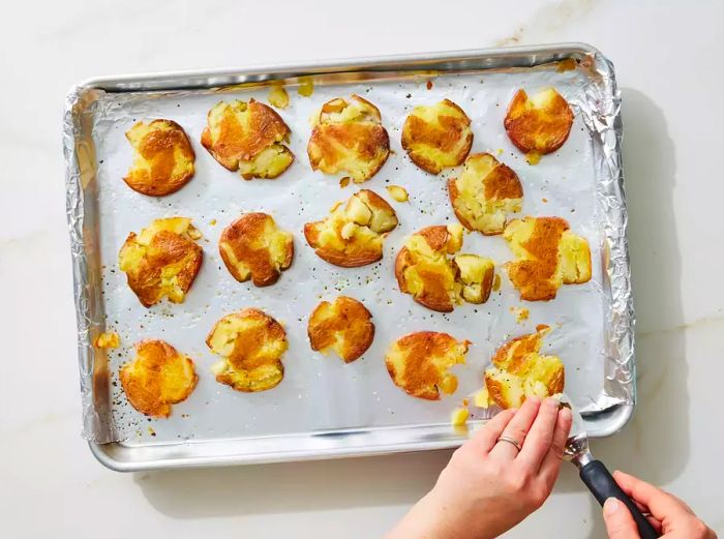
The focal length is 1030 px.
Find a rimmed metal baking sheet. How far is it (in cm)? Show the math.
Pixel: (300, 198)
Endpoints: (77, 301), (623, 210)
Span in pixels = sqrt((623 - 77)^2 + (301 - 210)^2) = 554 px
Real span ≈ 46.2 cm
Depth = focal length * real span / span in pixels = 1030 * 46.2 / 554 = 85.9 cm
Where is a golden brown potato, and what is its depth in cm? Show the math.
Pixel: (442, 269)
Endpoints: (399, 251), (489, 291)
Span in pixels = sqrt((489 - 399)^2 + (291 - 251)^2) = 98 px
Real span ≈ 8.1 cm
Depth = focal length * real span / span in pixels = 1030 * 8.1 / 98 = 85.1 cm
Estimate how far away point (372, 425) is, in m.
0.860
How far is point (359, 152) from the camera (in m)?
0.857
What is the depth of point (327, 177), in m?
0.864
